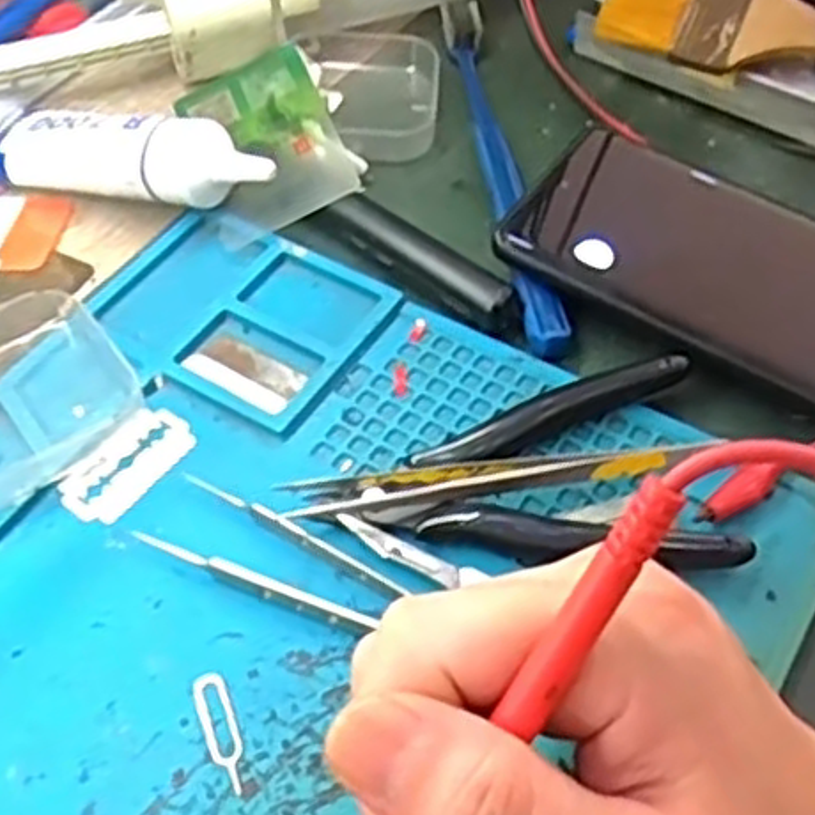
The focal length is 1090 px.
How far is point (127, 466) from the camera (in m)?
0.326
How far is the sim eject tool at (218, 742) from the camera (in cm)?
27.8
